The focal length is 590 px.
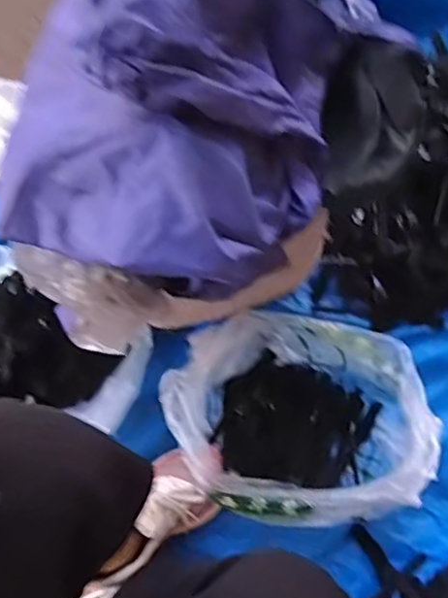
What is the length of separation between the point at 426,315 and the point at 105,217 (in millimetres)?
513

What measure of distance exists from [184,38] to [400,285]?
0.483m

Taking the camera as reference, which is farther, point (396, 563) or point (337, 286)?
point (337, 286)

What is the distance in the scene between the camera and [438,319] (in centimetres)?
81.9

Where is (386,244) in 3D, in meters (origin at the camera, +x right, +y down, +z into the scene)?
(0.231, -0.077, 0.845)

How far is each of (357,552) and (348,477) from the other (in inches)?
3.65

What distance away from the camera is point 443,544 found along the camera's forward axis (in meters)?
0.705

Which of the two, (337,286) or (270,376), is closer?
(270,376)

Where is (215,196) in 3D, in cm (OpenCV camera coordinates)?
(-0.6, -8.2, 49.4)

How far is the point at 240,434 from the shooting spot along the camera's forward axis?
30.49 inches

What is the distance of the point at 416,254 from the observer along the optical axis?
0.828 metres

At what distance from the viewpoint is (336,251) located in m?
0.869

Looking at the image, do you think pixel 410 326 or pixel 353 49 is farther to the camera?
pixel 410 326

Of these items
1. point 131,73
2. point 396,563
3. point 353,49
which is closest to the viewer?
point 131,73

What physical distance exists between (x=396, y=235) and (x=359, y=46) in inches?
11.74

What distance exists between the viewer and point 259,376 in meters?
0.773

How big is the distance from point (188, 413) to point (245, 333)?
123mm

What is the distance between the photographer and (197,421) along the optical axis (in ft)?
2.295

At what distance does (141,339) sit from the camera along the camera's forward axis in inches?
31.69

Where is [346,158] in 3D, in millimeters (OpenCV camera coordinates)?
(125, -141, 612)

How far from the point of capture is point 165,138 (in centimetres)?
48.2

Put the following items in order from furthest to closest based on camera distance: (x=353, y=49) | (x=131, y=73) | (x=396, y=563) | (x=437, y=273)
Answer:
(x=437, y=273)
(x=396, y=563)
(x=353, y=49)
(x=131, y=73)

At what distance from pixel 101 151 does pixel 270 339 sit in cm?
34.8
